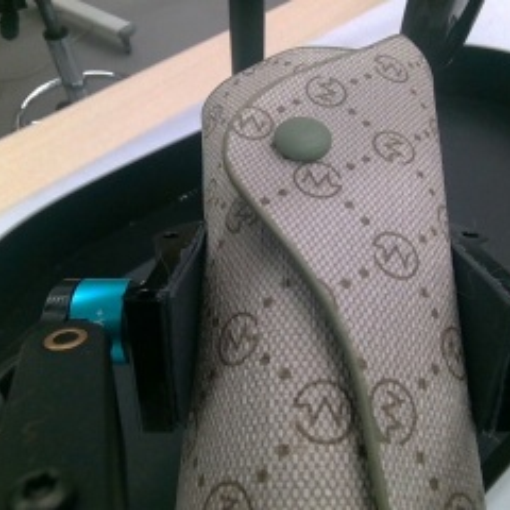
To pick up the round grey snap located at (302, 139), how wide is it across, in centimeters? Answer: 1 cm.
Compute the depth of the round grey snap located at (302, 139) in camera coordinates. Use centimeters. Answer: 9 cm.
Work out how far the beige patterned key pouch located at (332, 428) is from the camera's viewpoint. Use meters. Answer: 0.07 m.
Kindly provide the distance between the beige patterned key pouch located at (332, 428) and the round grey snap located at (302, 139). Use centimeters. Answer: 5 cm.
